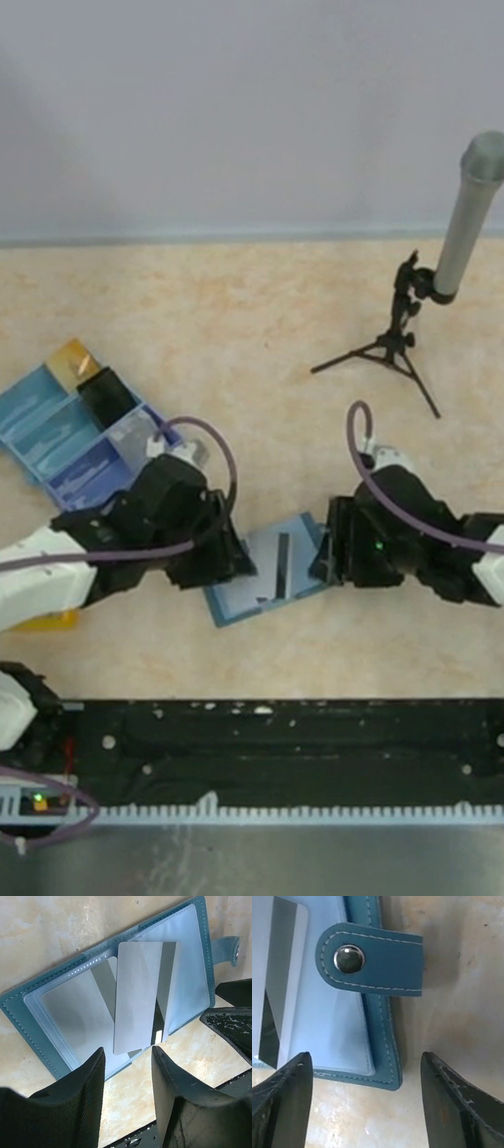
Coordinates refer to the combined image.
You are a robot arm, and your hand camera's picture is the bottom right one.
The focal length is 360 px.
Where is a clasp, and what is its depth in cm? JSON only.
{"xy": [369, 959], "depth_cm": 11.7}
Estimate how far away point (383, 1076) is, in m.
0.155
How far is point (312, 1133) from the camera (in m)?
0.200
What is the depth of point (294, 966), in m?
0.157
